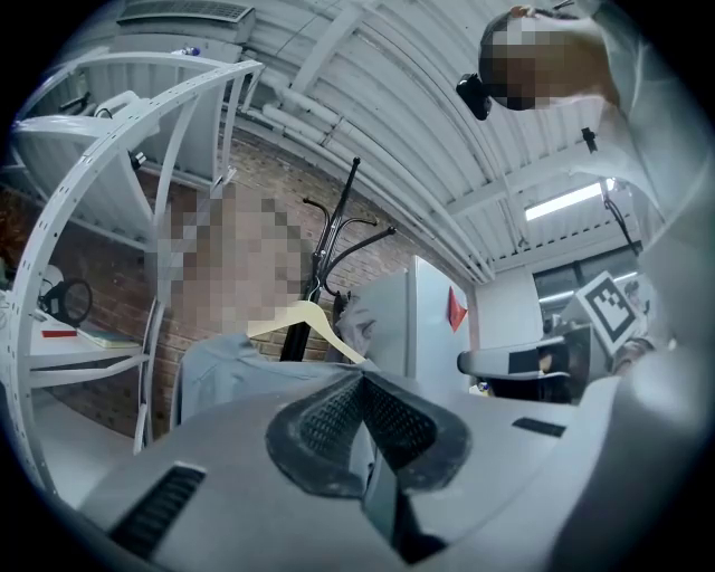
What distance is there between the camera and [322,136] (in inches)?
36.78

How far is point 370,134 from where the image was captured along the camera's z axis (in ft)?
3.89

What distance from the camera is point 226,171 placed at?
639mm

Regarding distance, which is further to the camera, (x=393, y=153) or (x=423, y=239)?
(x=423, y=239)

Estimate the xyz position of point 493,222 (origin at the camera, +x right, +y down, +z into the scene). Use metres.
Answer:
(1.831, -0.901, 1.869)

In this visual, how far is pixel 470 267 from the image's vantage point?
2430 mm

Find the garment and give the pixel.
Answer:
[234,369]

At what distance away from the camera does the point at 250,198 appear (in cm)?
83.4

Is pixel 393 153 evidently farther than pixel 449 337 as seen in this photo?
Yes

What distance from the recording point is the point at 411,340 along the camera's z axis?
19.37 inches

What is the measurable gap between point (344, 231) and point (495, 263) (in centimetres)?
300.1

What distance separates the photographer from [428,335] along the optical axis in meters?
0.52

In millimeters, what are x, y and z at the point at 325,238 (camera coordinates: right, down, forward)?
(-101, -150, 488)

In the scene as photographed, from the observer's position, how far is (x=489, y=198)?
1.37 meters

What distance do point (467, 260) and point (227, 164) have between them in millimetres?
2710

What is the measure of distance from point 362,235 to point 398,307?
0.90m

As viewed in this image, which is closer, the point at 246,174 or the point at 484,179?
the point at 246,174

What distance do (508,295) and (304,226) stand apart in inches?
131.73
